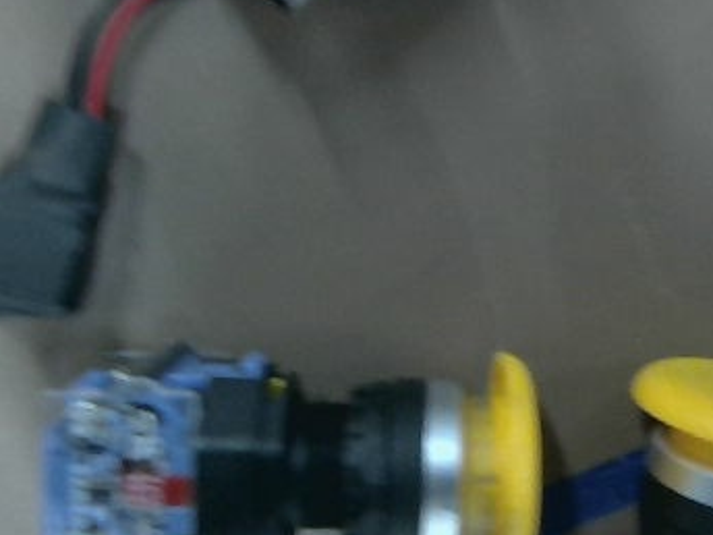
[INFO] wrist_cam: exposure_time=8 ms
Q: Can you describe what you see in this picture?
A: I see push-button switches lying on a plain brownish-grey surface, with a dark wrapped part attached to wires at the upper left.
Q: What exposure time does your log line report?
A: The log line reports an exposure time of 8 ms.
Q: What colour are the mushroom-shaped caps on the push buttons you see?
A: The caps are yellow.
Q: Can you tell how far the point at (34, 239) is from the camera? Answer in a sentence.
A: The point at (34, 239) has a depth from the camera of 6.4 inches.
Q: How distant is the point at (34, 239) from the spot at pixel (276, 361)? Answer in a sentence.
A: The spot at pixel (276, 361) and the point at (34, 239) are 1.9 inches apart.
